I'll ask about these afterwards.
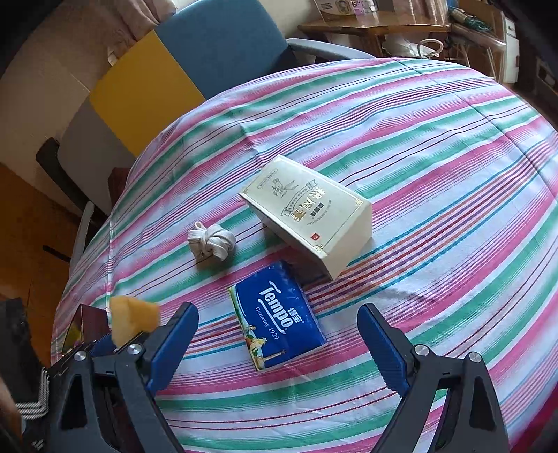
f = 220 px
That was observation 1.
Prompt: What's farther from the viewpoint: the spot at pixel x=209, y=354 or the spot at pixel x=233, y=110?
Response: the spot at pixel x=233, y=110

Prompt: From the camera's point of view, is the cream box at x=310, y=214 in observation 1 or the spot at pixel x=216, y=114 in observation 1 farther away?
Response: the spot at pixel x=216, y=114 in observation 1

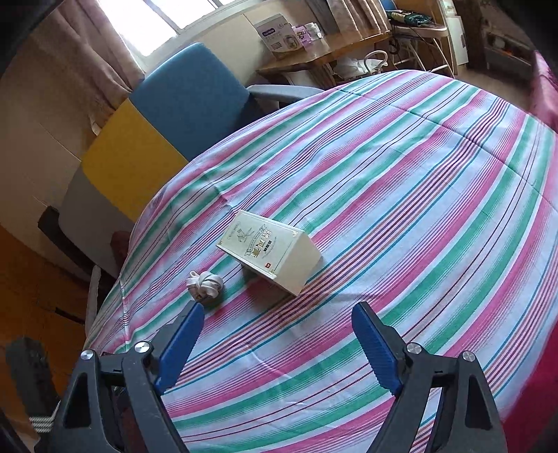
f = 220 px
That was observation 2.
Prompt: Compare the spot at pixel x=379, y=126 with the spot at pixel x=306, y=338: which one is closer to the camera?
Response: the spot at pixel x=306, y=338

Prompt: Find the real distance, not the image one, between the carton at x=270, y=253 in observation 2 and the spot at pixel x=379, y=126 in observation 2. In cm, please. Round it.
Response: 26 cm

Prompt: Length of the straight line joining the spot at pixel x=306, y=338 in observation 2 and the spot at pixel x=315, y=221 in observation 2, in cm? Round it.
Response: 13 cm

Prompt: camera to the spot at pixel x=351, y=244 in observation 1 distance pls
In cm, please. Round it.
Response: 14 cm

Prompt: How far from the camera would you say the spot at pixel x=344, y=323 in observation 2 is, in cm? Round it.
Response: 17 cm

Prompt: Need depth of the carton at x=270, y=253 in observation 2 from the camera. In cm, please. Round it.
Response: 19 cm

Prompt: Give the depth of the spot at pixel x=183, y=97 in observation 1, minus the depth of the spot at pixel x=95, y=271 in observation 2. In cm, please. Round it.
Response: -23 cm

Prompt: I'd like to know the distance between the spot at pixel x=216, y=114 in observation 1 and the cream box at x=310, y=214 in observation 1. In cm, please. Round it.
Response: 26 cm

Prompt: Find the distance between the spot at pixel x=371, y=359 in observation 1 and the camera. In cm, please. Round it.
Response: 13 cm

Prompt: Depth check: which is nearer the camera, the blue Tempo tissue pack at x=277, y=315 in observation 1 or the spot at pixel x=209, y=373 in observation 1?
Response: the blue Tempo tissue pack at x=277, y=315 in observation 1

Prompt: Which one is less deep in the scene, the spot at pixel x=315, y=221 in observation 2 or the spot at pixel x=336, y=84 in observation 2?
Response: the spot at pixel x=315, y=221 in observation 2

